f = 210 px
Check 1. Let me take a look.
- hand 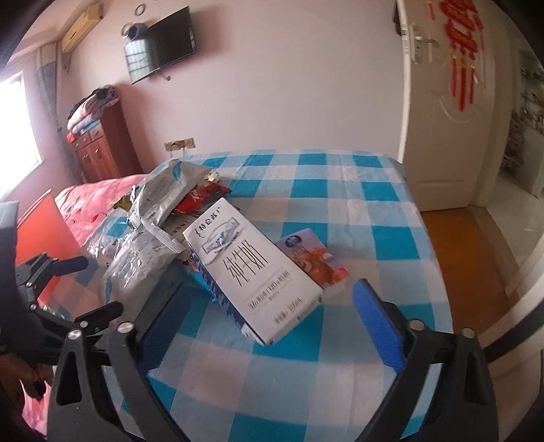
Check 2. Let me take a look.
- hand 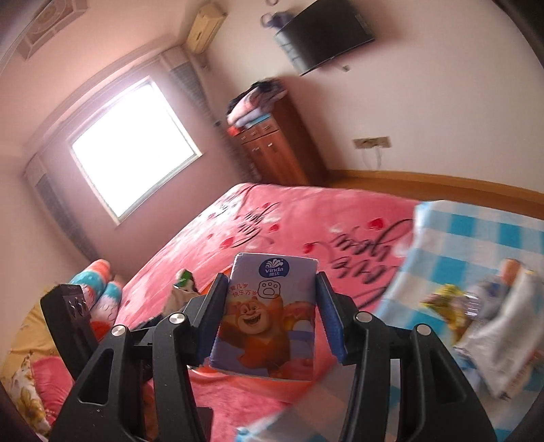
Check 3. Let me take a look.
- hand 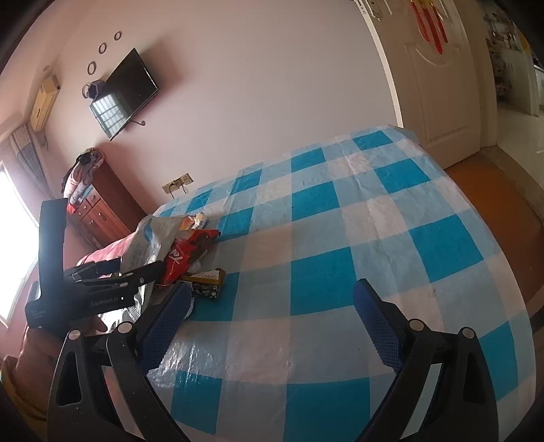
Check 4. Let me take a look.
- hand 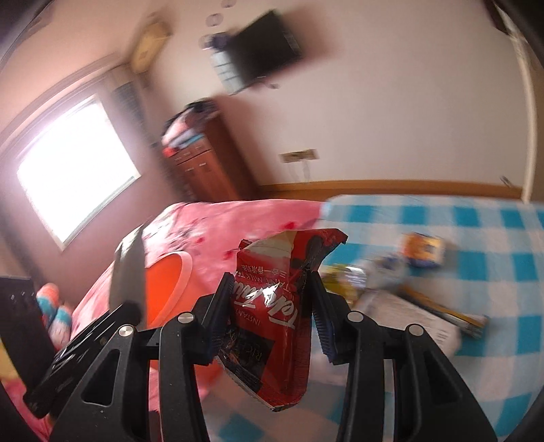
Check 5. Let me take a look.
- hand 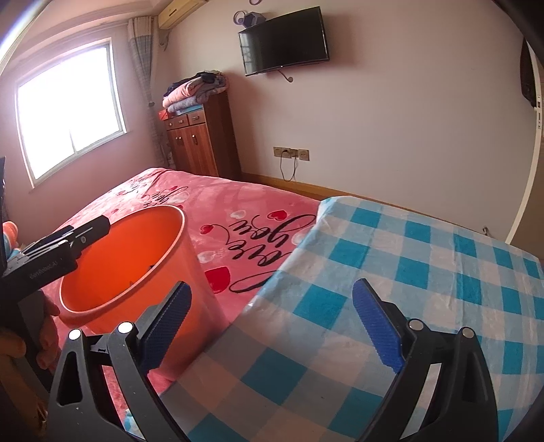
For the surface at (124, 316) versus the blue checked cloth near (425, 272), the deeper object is the blue checked cloth near (425, 272).
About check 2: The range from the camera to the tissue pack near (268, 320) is 9.6 centimeters.
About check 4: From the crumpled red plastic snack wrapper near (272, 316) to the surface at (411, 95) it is 136.1 centimeters.
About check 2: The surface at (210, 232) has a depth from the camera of 123.6 centimeters.
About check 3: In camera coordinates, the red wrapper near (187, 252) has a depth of 23.3 centimeters.
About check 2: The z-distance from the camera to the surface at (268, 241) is 79.7 centimeters.
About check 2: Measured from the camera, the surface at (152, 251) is 235.1 centimeters away.
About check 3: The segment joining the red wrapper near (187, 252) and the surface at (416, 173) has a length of 28.7 centimeters.
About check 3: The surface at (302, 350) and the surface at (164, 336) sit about 9.7 centimeters from each other.
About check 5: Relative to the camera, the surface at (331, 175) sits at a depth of 154.9 centimeters.
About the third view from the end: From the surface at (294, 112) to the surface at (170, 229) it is 122.0 centimeters.
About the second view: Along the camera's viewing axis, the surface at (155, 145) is 224.8 centimeters out.
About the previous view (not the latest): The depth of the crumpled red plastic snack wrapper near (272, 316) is 8.1 centimeters.
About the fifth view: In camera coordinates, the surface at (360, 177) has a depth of 140.4 centimeters.
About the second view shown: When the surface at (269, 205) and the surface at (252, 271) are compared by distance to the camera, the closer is the surface at (252, 271).
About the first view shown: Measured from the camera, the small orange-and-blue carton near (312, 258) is 19.1 centimeters away.
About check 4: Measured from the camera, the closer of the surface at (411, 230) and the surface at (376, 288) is the surface at (376, 288).
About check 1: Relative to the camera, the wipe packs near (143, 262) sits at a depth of 19.3 centimeters.
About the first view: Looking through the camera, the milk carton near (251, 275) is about 14.9 centimeters away.
